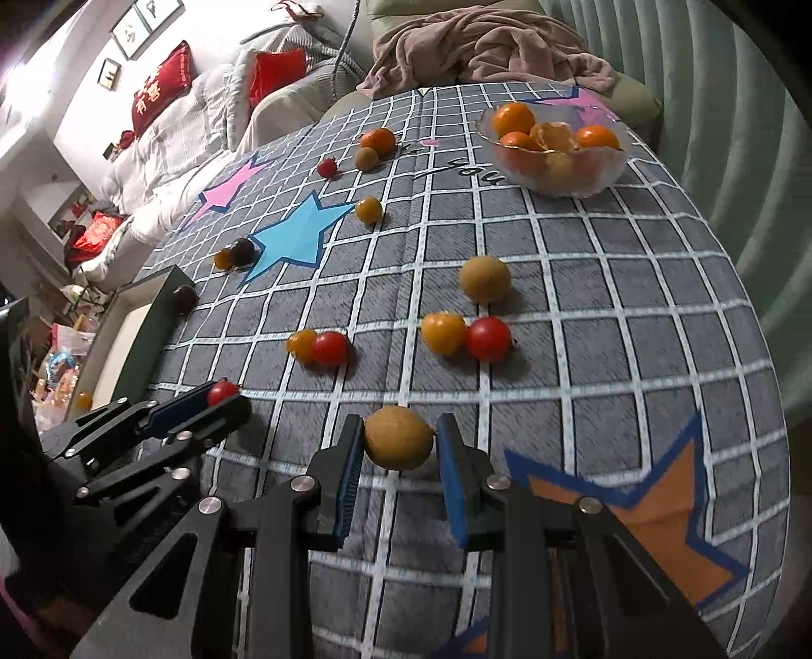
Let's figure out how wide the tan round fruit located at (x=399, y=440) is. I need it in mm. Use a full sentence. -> In reality, the tan round fruit located at (x=399, y=440) is 24 mm wide.
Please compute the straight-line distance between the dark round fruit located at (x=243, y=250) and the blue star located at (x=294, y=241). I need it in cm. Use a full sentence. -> Measured point to point, the dark round fruit located at (x=243, y=250) and the blue star located at (x=294, y=241) are 5.3 cm apart.
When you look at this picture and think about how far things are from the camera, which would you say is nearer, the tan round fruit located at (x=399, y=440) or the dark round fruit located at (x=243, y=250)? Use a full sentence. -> Of the dark round fruit located at (x=243, y=250) and the tan round fruit located at (x=399, y=440), the one nearer the lens is the tan round fruit.
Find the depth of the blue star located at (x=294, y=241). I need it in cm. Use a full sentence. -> The blue star located at (x=294, y=241) sits 25.8 cm from the camera.
